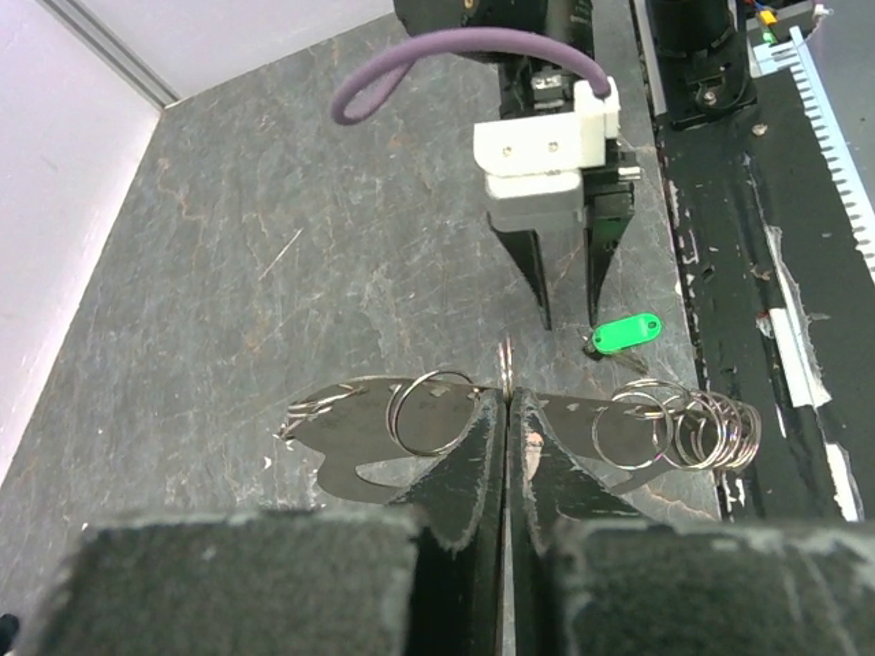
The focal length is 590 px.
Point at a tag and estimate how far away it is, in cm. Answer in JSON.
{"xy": [626, 331], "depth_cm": 41.8}
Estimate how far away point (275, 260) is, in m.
0.614
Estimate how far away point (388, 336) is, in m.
0.504
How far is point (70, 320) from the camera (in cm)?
70.7
